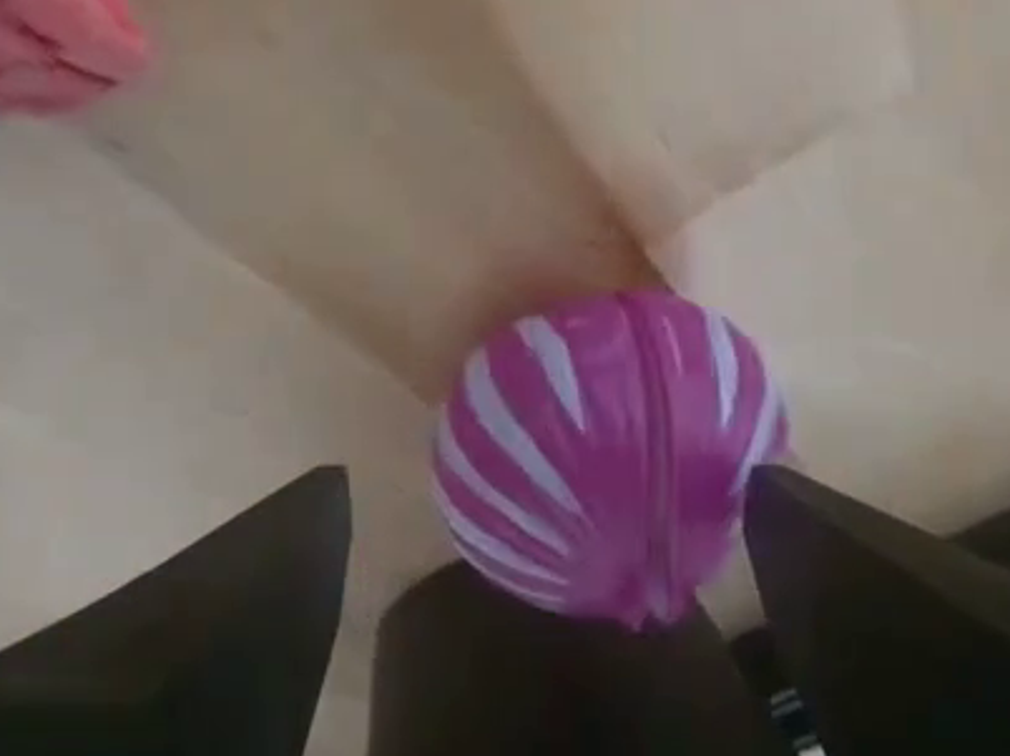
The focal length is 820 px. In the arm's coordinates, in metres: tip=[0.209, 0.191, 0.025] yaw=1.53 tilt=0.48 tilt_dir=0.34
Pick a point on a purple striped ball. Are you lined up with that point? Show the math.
Purple striped ball: at (609, 453)
Going straight down, the gripper lands at: (560, 491)
Gap right in the image ~ 0.005 m
Gap up in the image ~ 0.009 m
Image right, in the arm's axes = (cos(yaw), sin(yaw)) = (cos(1.53), sin(1.53)) = (0.041, 0.999)
Image up, in the arm's axes = (-sin(yaw), cos(yaw)) = (-0.999, 0.041)
Move = gap right * image right + gap up * image up = 0.005 * (0.041, 0.999) + 0.009 * (-0.999, 0.041) = (-0.009, 0.005) m
Target = tip + move = (0.209, 0.191) + (-0.009, 0.005) = (0.200, 0.196) m
Distance to move = sqrt((-0.009)**2 + 0.005**2) = 0.010 m
Lined up (within 0.02 m)? 0.010 < 0.02, so yes
